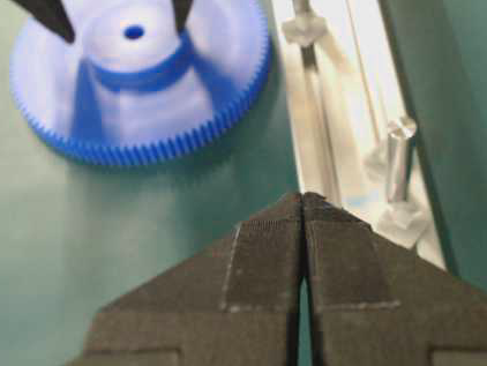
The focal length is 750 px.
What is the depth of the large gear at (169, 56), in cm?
40.8
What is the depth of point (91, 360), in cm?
8.1
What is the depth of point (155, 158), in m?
0.390
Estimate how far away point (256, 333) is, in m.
0.092
